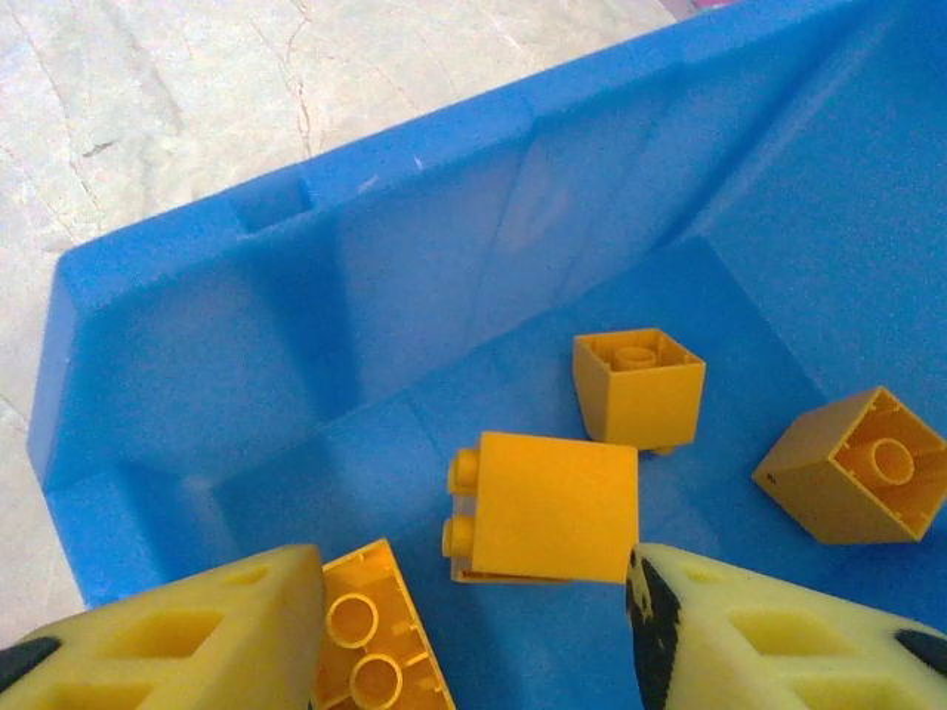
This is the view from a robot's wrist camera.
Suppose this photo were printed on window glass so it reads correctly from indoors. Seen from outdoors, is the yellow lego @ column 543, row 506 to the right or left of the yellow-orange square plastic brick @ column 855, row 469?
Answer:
Right.
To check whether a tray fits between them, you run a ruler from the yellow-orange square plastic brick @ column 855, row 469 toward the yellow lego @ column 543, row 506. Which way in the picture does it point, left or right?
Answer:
Left.
